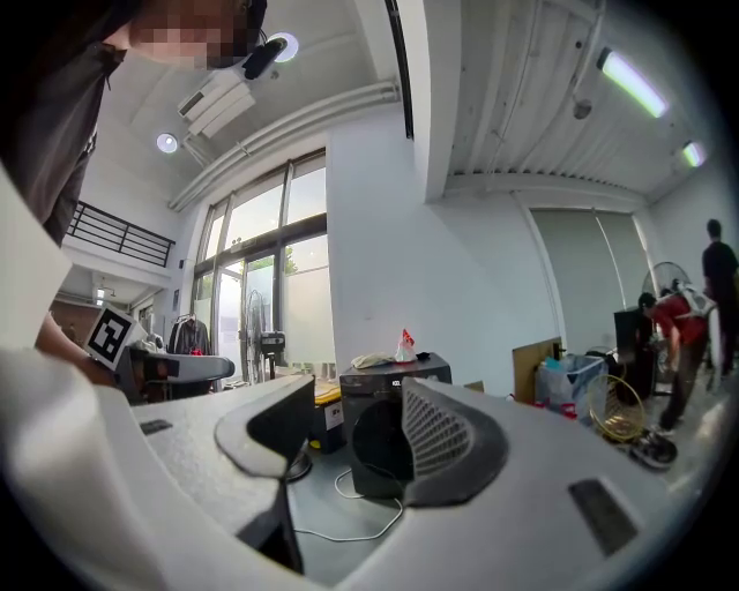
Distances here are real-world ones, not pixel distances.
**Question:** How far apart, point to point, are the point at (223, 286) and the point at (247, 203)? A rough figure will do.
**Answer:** 1.8 meters

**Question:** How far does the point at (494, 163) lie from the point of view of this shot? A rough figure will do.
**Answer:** 1.4 meters

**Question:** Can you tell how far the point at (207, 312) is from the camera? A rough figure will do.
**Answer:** 2.6 meters

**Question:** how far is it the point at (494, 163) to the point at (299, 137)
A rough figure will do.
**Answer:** 3.2 meters

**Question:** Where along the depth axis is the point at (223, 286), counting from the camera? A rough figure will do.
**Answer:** 2.7 meters

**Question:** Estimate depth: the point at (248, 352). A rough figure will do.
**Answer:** 2.3 meters

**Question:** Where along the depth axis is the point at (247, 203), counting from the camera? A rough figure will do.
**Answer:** 3.0 meters

